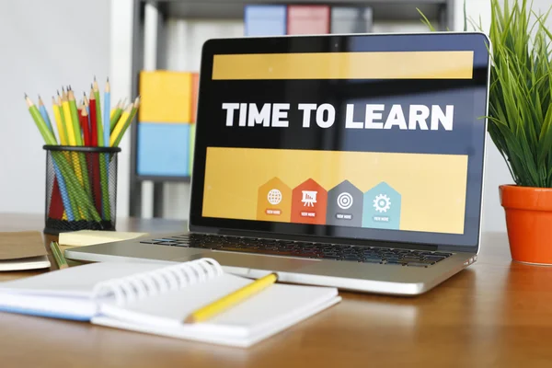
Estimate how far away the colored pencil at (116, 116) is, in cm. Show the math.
Edges: (126, 99), (110, 133)
Physical size across the line of sight: about 6.5 cm
Apparent size = sqrt((126 - 110)^2 + (133 - 99)^2) = 38 px
Focal length: about 650 px
Depth = focal length * physical size / apparent size = 650 * 6.5 / 38 = 111.2 cm
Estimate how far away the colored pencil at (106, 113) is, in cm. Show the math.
Edges: (106, 80), (106, 146)
Physical size across the line of sight: about 11.1 cm
Apparent size = 146 - 80 = 66 px
Depth = focal length * physical size / apparent size = 650 * 11.1 / 66 = 109.3 cm
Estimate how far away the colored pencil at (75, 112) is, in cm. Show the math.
Edges: (69, 86), (80, 146)
Physical size across the line of sight: about 9.8 cm
Apparent size = sqrt((80 - 69)^2 + (146 - 86)^2) = 61 px
Depth = focal length * physical size / apparent size = 650 * 9.8 / 61 = 104.4 cm
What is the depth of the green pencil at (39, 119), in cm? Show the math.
Edges: (24, 93), (52, 144)
Physical size across the line of sight: about 9.6 cm
Apparent size = sqrt((52 - 24)^2 + (144 - 93)^2) = 58 px
Depth = focal length * physical size / apparent size = 650 * 9.6 / 58 = 107.6 cm
